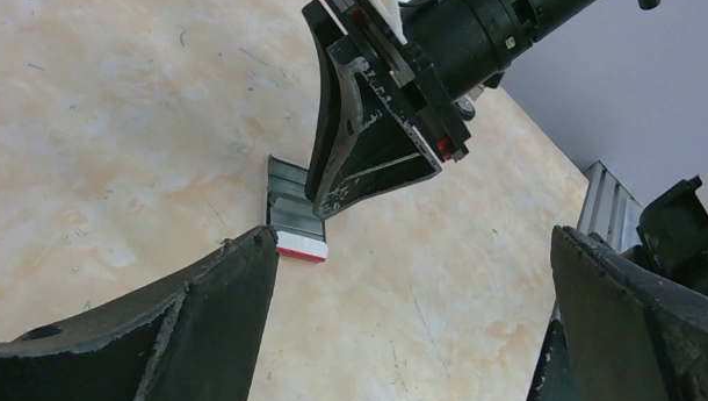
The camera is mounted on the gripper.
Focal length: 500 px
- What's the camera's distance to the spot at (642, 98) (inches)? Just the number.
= 26.3
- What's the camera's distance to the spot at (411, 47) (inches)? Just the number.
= 8.7
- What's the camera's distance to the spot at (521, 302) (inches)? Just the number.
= 16.6
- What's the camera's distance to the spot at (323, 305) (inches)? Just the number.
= 12.1
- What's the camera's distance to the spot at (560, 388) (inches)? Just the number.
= 15.1
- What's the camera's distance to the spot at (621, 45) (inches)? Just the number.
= 25.7
